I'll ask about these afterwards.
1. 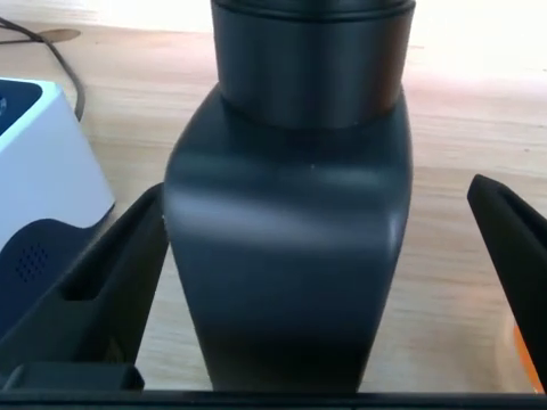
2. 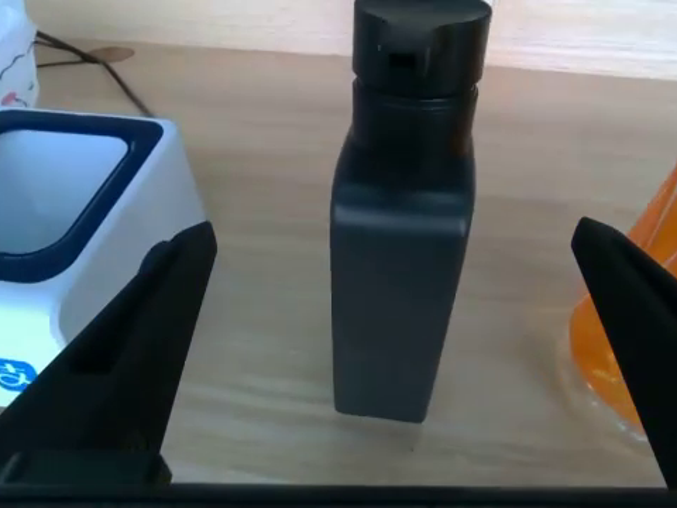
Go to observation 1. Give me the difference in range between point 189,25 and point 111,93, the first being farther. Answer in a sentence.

Point 189,25 sits 104 mm further back.

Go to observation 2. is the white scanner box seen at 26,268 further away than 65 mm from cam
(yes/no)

Yes

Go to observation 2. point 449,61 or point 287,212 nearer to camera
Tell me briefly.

point 449,61

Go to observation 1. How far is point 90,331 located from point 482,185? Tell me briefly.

Straight line: 112 mm.

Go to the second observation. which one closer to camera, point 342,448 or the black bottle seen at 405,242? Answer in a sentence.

The black bottle seen at 405,242 sits closer.

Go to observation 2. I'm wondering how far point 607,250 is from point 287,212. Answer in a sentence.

I'd say 195 mm.

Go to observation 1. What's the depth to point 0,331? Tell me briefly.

Somewhere near 131 mm.

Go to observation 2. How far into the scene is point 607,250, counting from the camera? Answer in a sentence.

Its depth is about 106 mm.

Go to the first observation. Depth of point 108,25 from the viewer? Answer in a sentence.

That's 430 mm.

